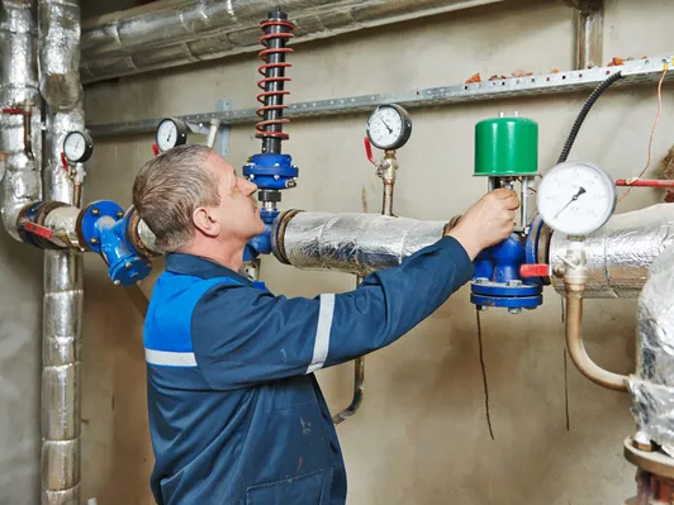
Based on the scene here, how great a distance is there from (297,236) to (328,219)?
0.27ft

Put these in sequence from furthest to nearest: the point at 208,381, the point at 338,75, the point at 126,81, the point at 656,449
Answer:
the point at 126,81, the point at 338,75, the point at 208,381, the point at 656,449

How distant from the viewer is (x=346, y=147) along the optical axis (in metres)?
2.01

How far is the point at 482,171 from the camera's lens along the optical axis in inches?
45.0

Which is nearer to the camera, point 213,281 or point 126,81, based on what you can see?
point 213,281

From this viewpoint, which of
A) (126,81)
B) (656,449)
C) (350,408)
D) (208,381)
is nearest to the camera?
(656,449)

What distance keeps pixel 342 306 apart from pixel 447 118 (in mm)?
982

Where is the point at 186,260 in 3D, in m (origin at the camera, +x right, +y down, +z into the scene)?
(-0.27, 0.01, 1.14)

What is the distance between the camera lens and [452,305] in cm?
180

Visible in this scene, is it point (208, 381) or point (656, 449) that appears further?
point (208, 381)

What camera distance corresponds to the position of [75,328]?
235 centimetres

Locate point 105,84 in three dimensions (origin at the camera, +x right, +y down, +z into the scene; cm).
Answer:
(-98, -72, 270)

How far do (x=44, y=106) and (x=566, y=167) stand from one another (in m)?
2.23

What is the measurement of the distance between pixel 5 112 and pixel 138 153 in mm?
507

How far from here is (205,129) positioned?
83.5 inches

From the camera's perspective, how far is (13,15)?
7.37 ft

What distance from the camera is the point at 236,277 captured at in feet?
3.75

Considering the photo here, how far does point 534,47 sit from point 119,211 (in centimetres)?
128

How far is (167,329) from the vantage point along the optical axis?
1087 mm

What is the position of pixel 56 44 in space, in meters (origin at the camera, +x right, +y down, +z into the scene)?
(-0.94, -0.69, 2.12)

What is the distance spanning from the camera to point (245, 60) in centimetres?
225

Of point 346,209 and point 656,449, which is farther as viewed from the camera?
point 346,209

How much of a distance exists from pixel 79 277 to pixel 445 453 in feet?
4.77
